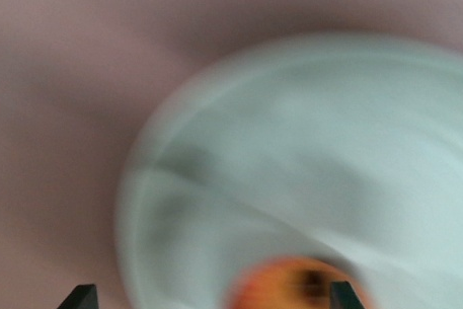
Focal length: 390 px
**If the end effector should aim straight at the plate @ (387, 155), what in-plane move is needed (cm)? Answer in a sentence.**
Go 7.8 cm right and 5.4 cm up.

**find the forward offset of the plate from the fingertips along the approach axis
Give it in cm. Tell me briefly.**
Still 1.9 cm.

